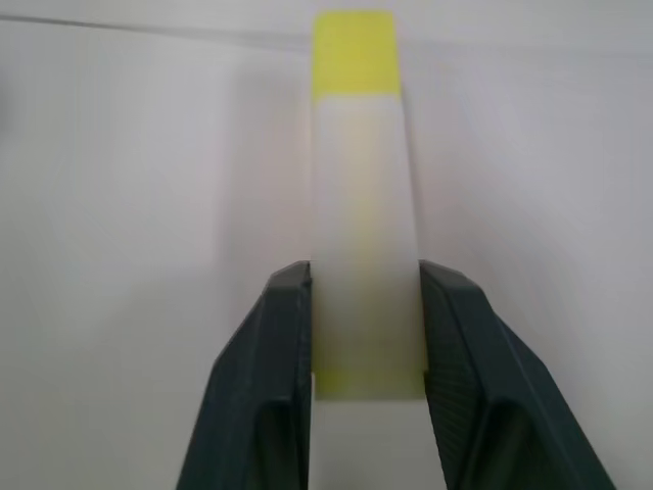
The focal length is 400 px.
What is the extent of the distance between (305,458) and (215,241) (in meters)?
0.071

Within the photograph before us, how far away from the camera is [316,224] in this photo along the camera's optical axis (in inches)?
3.48

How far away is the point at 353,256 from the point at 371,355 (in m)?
0.021

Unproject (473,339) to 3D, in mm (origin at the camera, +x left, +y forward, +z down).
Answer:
(-23, 64, 15)

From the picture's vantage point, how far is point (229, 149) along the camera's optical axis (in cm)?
13.0

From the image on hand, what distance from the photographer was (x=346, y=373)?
0.259ft

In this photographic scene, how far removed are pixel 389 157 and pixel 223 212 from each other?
0.055m

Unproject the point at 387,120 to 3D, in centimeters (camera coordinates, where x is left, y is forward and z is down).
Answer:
(-1.5, 9.7, -3.0)

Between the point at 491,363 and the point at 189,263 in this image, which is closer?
the point at 491,363

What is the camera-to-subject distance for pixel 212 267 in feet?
0.379

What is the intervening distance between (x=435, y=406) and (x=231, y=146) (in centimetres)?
9.8

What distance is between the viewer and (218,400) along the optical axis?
0.060 metres

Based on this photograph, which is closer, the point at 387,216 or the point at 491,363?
the point at 491,363

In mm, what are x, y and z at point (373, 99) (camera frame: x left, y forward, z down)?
(-12, 99, -36)

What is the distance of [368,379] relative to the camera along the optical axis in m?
0.079

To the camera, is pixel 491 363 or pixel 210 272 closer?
pixel 491 363

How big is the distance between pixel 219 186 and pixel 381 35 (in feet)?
0.209

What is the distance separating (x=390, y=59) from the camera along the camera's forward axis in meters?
0.103

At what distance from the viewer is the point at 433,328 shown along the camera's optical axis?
0.247 ft

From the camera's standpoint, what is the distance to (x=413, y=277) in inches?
3.30
